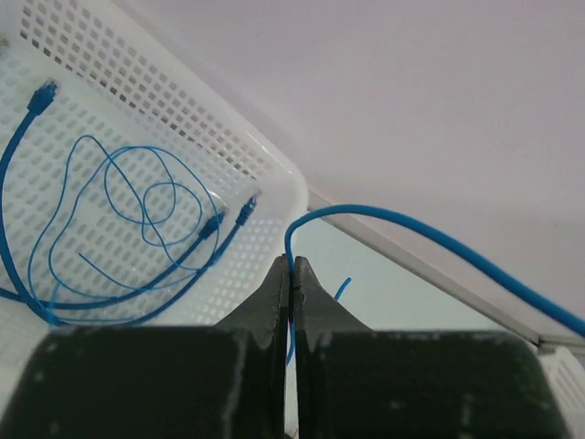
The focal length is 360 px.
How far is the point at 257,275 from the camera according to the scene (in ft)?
1.089

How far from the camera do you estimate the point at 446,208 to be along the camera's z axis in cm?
42.5

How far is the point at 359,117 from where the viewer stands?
33.0cm

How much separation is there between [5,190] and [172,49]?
0.614 feet

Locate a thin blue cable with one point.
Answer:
(416, 225)

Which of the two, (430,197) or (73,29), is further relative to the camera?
(430,197)

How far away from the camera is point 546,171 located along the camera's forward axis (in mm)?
316

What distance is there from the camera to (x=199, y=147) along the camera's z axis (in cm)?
36.5

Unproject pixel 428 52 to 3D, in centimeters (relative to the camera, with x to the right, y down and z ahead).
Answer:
(9.3, -11.8, 24.7)

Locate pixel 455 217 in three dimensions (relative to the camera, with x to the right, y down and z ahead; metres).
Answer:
(0.197, -0.006, 0.439)

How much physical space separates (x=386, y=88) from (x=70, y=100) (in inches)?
11.45

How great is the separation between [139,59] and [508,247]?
476 millimetres

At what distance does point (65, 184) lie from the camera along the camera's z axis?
32.4 centimetres

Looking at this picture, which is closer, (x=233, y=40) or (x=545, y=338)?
(x=233, y=40)

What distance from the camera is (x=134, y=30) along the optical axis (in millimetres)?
285

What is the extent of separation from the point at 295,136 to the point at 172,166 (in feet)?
0.447

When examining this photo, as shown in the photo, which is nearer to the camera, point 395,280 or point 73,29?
point 73,29

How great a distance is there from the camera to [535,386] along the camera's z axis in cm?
3.1
